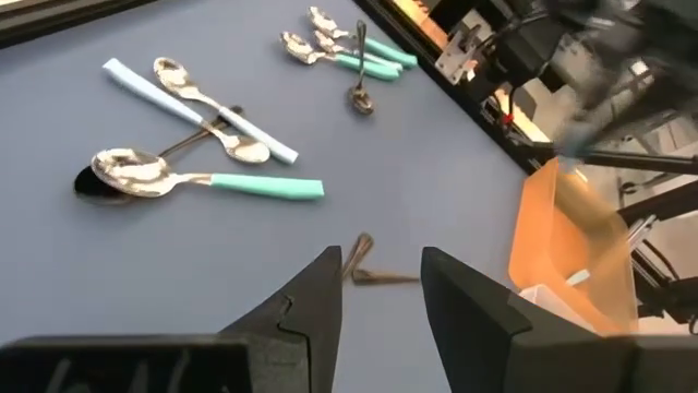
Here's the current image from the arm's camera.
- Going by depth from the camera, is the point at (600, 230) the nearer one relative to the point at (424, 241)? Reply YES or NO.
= NO
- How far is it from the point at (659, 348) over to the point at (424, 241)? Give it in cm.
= 40.1
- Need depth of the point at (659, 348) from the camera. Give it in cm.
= 3.5
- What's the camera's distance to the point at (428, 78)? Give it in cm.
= 62.1
